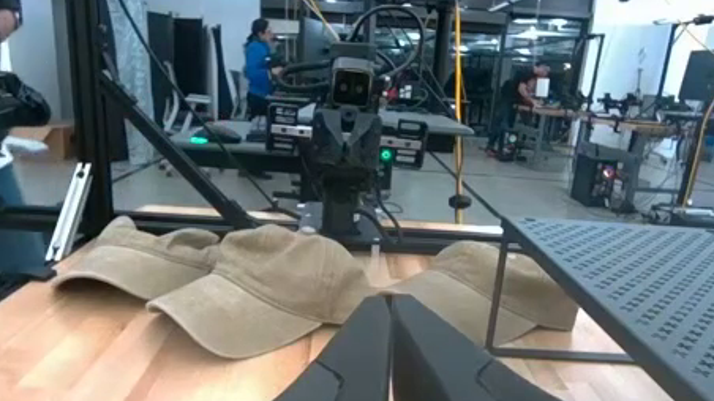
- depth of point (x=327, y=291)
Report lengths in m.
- That's 0.526 m.
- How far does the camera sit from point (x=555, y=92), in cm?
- It's about 507.4 cm away.
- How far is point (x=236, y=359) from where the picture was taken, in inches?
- I'd say 17.9 in.
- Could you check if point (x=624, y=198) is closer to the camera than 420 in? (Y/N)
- Y.
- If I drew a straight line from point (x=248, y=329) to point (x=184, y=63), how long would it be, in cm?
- Around 469.6 cm, point to point.
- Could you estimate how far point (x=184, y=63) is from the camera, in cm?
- Maybe 471.6 cm.
